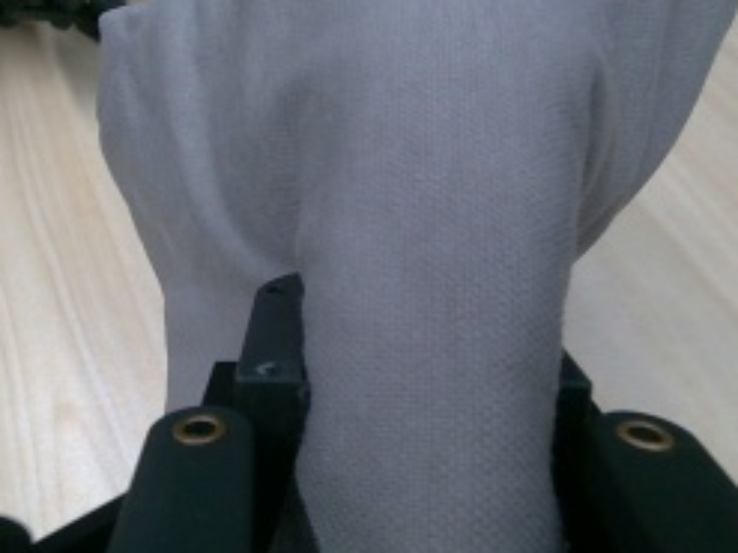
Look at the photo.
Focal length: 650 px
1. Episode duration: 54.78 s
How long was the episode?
54.78 s
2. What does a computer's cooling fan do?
It moves air to carry heat away from the computer's parts.
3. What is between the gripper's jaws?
A grey cloth.
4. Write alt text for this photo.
A black gripper holds grey fabric above a pale wood-grain surface.
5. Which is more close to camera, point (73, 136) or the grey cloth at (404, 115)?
The grey cloth at (404, 115)
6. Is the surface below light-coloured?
Yes, it is.
